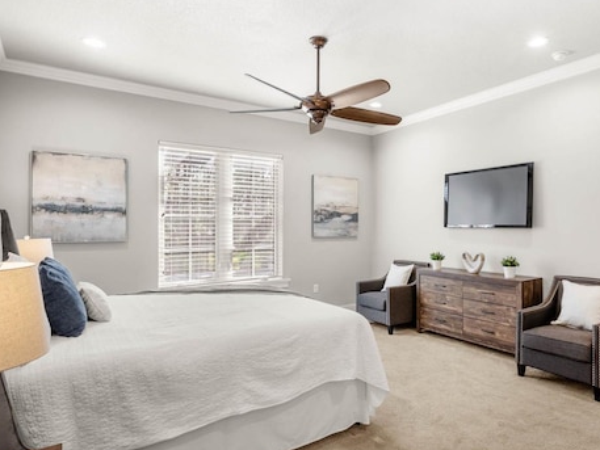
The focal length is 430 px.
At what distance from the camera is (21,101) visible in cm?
423

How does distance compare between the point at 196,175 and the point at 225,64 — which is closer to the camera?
the point at 225,64

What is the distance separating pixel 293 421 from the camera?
238 cm

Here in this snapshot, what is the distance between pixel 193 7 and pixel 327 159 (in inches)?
125

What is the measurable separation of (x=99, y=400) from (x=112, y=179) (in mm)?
3153

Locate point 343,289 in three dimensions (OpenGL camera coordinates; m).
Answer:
(0.62, -0.91, -6.00)

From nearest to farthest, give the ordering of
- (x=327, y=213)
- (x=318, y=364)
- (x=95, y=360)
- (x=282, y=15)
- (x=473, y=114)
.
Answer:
(x=95, y=360)
(x=318, y=364)
(x=282, y=15)
(x=473, y=114)
(x=327, y=213)

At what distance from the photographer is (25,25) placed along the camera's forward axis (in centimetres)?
342

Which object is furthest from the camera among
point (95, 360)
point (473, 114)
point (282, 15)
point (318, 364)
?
point (473, 114)

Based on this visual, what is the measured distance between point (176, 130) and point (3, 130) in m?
1.51

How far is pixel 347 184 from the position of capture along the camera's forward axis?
19.8 ft

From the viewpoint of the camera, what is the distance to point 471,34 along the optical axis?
10.5 feet

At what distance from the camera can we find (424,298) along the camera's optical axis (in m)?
4.86

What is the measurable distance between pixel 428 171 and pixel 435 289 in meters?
1.55

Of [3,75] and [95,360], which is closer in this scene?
[95,360]

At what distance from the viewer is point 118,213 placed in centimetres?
458

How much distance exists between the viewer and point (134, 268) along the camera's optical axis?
469 centimetres

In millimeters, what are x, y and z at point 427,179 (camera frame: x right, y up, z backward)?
(1640, 588, -5360)

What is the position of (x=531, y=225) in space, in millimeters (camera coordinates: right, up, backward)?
(2326, 0, -4090)

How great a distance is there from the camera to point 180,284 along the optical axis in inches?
194

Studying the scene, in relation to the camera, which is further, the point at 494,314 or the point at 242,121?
the point at 242,121

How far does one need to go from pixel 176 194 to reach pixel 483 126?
3.52m

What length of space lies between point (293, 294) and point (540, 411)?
1.94 m
